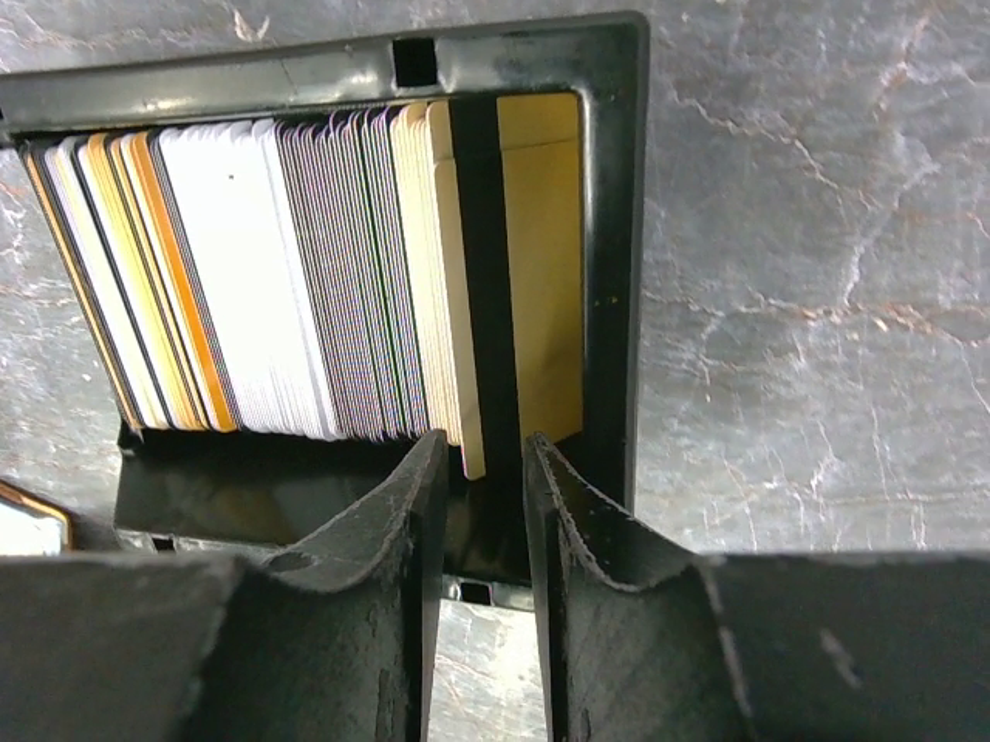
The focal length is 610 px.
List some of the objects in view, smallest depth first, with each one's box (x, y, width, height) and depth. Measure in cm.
- black plastic tray: [0, 12, 648, 571]; 10.8 cm
- card: [498, 93, 85, 349]; 12.5 cm

